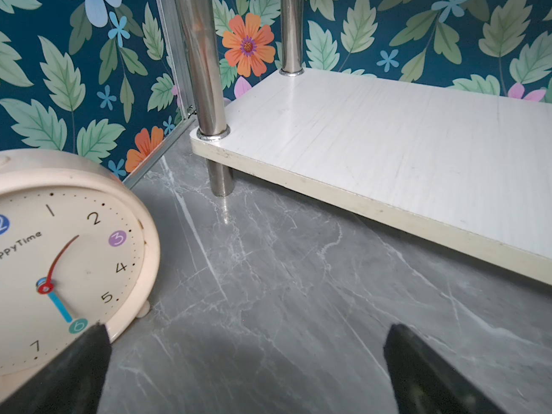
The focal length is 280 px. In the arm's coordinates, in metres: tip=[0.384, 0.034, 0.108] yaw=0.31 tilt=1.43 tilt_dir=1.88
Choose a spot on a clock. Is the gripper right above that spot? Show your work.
Clock: at (5, 274)
Spot straight below the gripper: below the picture
Offset right in the picture ~ -0.118 m
Offset up in the picture ~ 0.042 m
Picture right, in the arm's axes = (cos(yaw), sin(yaw)) = (cos(0.31), sin(0.31)) = (0.952, 0.305)
Picture up, in the arm's axes = (-sin(yaw), cos(yaw)) = (-0.305, 0.952)
Move = offset right * picture right + offset up * picture up = -0.118 * (0.952, 0.305) + 0.042 * (-0.305, 0.952) = (-0.125, 0.004) m
Goal = tip + move = (0.384, 0.034) + (-0.125, 0.004) = (0.259, 0.038) m
Distance to move = sqrt((-0.125)**2 + 0.004**2) = 0.125 m
Lined up (within 0.02 m)? 0.125 >= 0.02, so no
